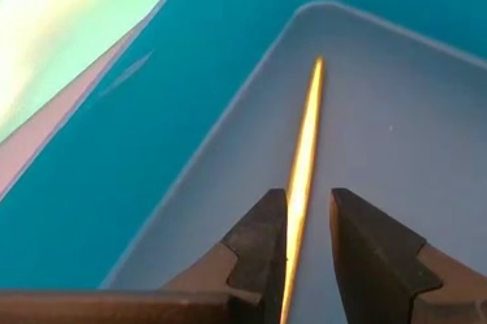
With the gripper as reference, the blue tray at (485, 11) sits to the right.
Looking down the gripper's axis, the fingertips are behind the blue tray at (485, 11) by 6.6 centimeters.
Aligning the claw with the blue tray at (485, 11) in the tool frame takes 7.1 centimeters right and 4.4 centimeters up.
